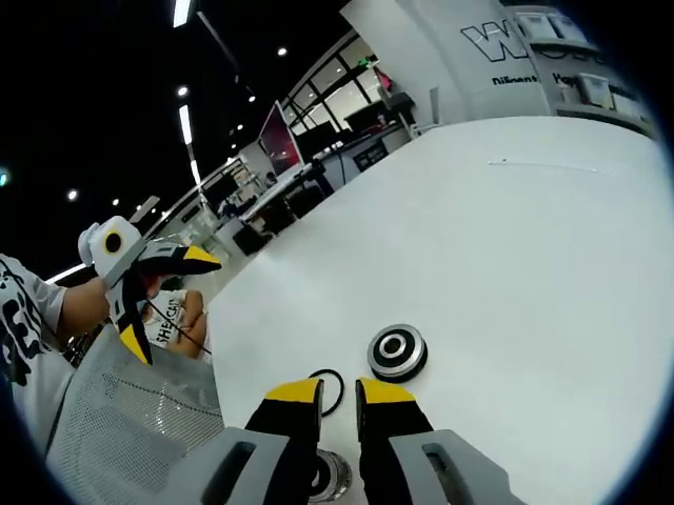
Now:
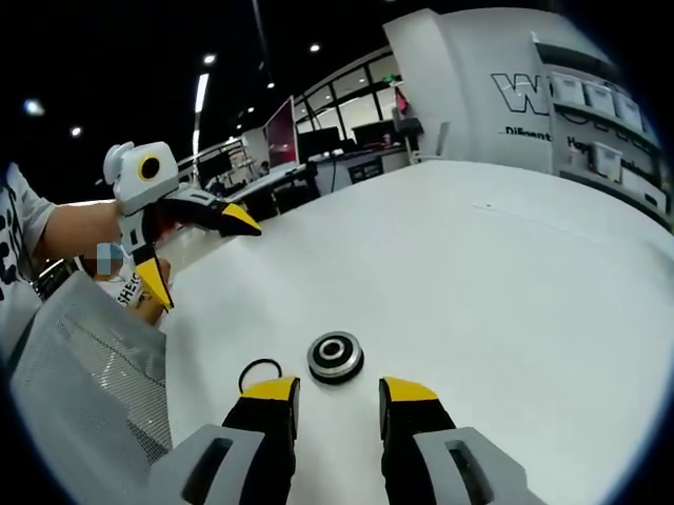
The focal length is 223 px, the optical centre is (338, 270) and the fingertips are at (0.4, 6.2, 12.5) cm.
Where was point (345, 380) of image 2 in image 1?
[413, 376]
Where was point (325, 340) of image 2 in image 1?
[383, 337]
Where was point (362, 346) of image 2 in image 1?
[423, 336]
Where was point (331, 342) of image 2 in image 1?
[390, 338]
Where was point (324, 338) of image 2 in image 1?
[382, 335]
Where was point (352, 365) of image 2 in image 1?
[417, 359]
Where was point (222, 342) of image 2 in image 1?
[273, 361]
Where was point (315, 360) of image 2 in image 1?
[377, 361]
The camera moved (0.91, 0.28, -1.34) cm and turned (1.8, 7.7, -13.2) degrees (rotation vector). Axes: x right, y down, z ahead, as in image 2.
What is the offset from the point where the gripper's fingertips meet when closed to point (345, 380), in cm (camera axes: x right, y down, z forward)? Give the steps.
In image 1: (413, 376)
Lens distortion: too large to triangulate
Depth by eye ~ 15.1 cm
Right of the camera ~ 0.5 cm
Down from the camera ~ 8.2 cm
Offset = (right, down, depth) - fingertips = (0.5, 8.2, 15.1) - (0.4, 6.2, 12.5) = (0.1, 2.0, 2.6) cm
Is that point where the fingertips would close? no
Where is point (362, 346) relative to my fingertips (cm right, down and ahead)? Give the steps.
In image 1: (423, 336)
Lens distortion: too large to triangulate
Depth by eye ~ 18.1 cm
Right of the camera ~ 2.0 cm
Down from the camera ~ 6.5 cm
Offset = (right, down, depth) - fingertips = (2.0, 6.5, 18.1) - (0.4, 6.2, 12.5) = (1.6, 0.3, 5.6) cm
Is that point where the fingertips would close? no
